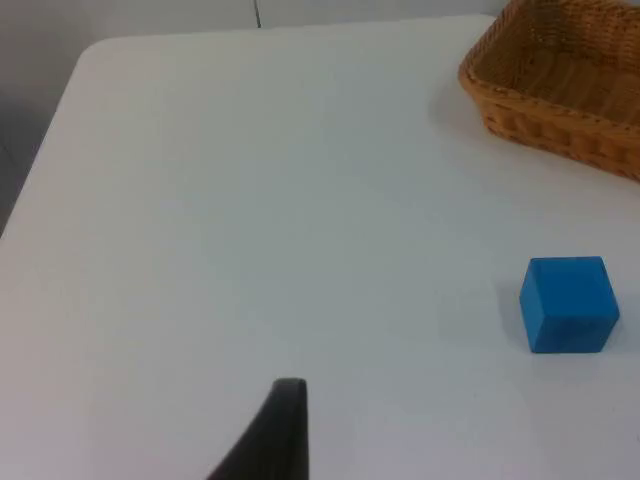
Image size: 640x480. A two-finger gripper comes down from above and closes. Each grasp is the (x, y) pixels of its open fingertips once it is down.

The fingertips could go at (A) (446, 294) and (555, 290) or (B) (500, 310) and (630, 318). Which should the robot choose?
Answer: B

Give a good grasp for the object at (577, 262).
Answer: [[507, 314], [623, 313]]

